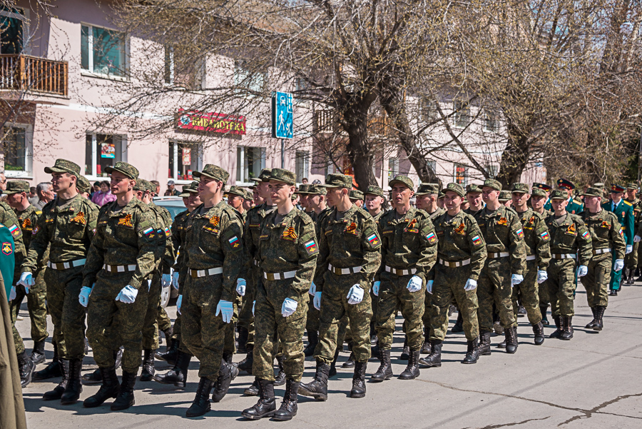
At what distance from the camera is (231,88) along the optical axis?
1370 cm

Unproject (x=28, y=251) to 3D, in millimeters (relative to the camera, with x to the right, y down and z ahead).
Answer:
(-2916, 370, 6906)

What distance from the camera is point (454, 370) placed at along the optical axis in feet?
25.6

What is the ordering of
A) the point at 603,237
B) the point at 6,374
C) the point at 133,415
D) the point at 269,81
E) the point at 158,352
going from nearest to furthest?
the point at 6,374, the point at 133,415, the point at 158,352, the point at 603,237, the point at 269,81

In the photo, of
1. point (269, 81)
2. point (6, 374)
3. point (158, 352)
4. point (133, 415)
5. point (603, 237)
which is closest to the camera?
point (6, 374)

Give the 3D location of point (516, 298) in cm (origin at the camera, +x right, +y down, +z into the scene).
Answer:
(259, 112, 919)

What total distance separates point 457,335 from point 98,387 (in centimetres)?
528

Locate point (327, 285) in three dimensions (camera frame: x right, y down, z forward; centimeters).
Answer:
(7, 70, 683)

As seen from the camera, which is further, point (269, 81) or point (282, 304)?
point (269, 81)

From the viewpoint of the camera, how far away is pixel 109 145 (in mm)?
20375

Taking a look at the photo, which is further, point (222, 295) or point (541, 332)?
point (541, 332)

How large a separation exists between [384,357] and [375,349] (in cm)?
133

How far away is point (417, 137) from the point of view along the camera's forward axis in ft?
49.2

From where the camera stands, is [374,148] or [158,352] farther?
[374,148]

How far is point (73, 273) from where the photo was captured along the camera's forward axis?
656 cm

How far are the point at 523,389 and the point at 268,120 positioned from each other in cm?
929

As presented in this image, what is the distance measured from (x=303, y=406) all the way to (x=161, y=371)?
6.74 feet

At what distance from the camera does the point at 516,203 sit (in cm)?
966

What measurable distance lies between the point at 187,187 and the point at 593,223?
6.53m

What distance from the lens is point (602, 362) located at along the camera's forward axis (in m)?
8.06

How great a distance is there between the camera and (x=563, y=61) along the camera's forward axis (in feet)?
47.6

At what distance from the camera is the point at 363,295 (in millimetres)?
6598

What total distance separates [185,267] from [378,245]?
1.90 metres
